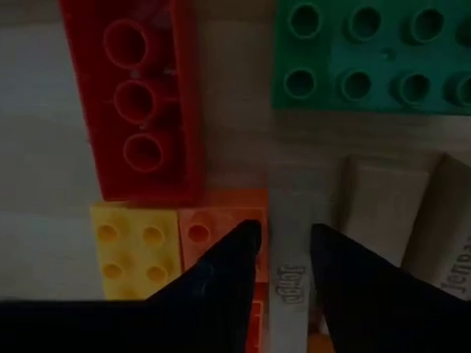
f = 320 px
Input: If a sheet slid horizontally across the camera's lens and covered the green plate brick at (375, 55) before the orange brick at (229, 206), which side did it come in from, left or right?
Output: right
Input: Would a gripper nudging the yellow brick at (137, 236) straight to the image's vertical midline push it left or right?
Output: right
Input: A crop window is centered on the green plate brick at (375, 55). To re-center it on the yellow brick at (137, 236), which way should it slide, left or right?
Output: left
